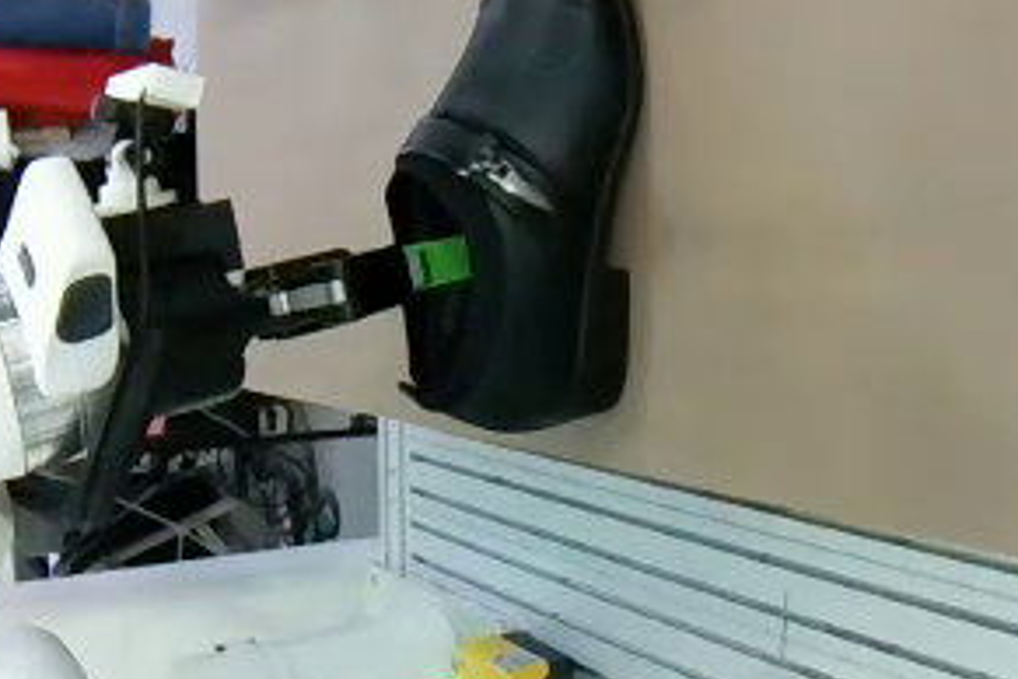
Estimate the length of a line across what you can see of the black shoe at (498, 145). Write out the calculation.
True size: about 10.2 cm
Edge pixels: (409, 141), (626, 152)
Size in pixels = sqrt((626 - 409)^2 + (152 - 141)^2) = 217 px
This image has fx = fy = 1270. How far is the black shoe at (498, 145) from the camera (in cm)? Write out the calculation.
Depth = focal length * true size / size in pixels = 1270 * 10.2 / 217 = 59.7 cm
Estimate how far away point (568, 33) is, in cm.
56.4
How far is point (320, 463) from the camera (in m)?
3.294
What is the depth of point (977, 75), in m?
0.430
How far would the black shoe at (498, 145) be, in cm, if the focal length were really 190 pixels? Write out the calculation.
Depth = focal length * true size / size in pixels = 190 * 10.2 / 217 = 8.9 cm
